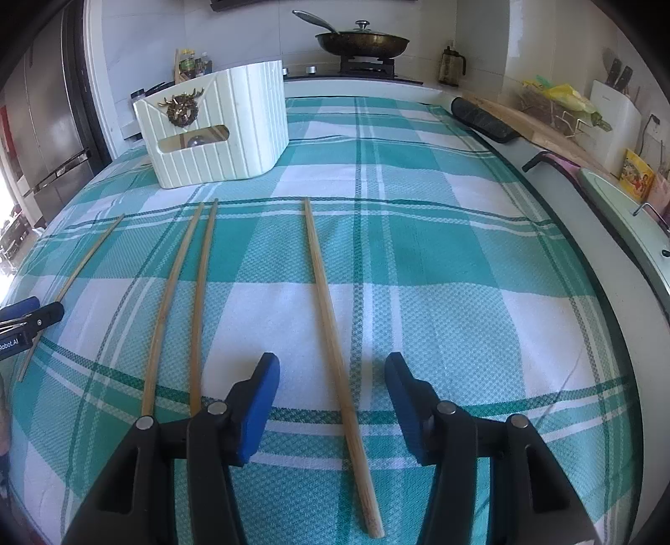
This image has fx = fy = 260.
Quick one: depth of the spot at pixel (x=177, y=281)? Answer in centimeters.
16.0
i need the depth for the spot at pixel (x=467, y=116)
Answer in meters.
0.358
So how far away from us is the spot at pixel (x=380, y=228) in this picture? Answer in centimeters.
18.9
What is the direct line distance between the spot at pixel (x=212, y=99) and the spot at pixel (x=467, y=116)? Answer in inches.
17.5
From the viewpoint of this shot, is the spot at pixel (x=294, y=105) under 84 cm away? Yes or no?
yes
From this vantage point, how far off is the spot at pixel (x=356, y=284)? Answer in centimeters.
15.6
